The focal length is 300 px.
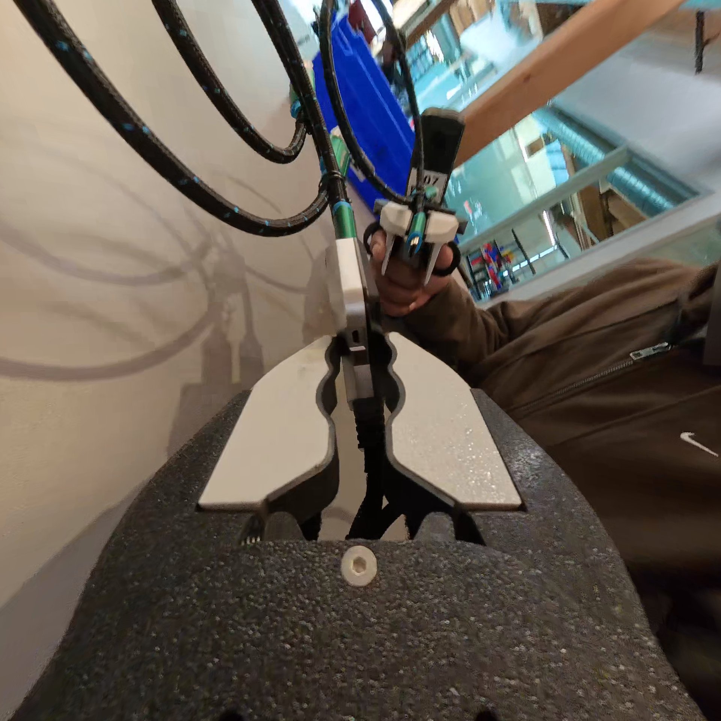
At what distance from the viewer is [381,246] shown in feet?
0.886

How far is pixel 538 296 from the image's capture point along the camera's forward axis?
227.9 centimetres

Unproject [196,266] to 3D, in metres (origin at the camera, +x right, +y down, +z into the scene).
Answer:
(-0.106, -0.060, 0.195)

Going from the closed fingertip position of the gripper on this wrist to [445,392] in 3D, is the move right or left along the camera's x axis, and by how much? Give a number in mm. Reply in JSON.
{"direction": "right", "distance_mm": 27}

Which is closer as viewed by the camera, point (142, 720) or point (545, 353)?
point (142, 720)

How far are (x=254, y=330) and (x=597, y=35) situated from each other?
1.978m

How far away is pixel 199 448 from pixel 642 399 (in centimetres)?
42.3

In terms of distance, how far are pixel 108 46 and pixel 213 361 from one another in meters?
0.229

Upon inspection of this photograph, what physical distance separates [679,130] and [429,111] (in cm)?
336.6

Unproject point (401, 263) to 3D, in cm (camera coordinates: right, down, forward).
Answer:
(4.2, -9.9, 31.0)

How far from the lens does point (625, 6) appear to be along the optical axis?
1186mm

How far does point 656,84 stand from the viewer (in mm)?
2633

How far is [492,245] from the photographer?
14.386 ft

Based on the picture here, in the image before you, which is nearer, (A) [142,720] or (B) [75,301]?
(A) [142,720]

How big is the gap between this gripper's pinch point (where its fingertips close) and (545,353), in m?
0.381

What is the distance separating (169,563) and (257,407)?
1.60 inches

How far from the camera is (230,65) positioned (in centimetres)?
32.6

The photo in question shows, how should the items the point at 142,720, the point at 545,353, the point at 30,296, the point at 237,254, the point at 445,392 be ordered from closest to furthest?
the point at 142,720 < the point at 445,392 < the point at 30,296 < the point at 237,254 < the point at 545,353

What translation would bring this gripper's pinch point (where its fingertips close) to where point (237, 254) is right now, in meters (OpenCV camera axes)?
(-0.093, -0.071, 0.086)

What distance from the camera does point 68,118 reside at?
6.45 inches

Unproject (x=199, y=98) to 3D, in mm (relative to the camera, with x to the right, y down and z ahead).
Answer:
(-140, -227, 262)

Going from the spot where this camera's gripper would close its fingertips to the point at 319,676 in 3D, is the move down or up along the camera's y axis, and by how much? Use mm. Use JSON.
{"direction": "down", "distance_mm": 50}

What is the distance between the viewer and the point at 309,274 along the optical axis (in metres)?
0.299

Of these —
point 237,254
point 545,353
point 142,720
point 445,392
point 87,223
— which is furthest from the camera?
point 545,353

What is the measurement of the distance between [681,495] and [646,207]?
140.25 inches

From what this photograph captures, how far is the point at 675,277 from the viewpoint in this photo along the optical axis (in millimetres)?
399

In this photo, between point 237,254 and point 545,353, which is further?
point 545,353
